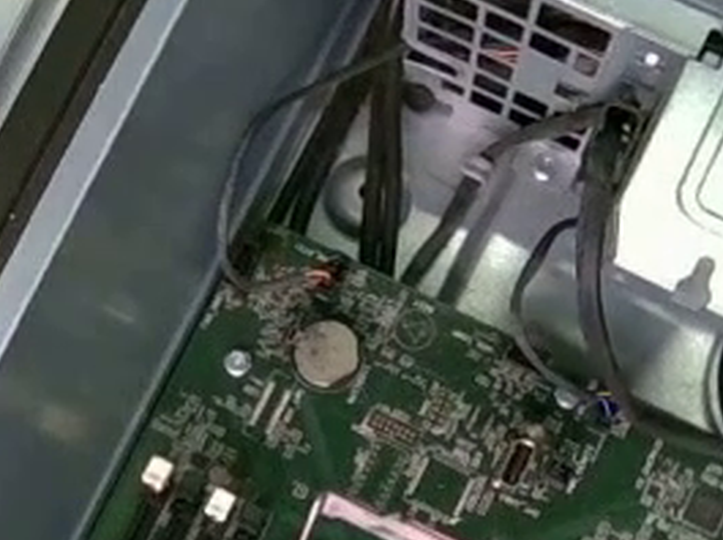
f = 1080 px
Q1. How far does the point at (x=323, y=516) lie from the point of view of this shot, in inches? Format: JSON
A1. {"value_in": 12.5}

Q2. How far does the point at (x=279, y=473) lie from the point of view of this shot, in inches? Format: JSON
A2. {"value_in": 12.7}

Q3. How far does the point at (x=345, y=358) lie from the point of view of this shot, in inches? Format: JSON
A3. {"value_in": 12.8}

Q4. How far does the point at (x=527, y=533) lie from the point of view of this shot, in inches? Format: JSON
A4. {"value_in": 12.4}

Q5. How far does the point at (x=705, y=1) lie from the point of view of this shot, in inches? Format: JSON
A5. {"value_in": 10.4}

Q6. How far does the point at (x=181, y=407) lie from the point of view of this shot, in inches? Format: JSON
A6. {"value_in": 12.9}

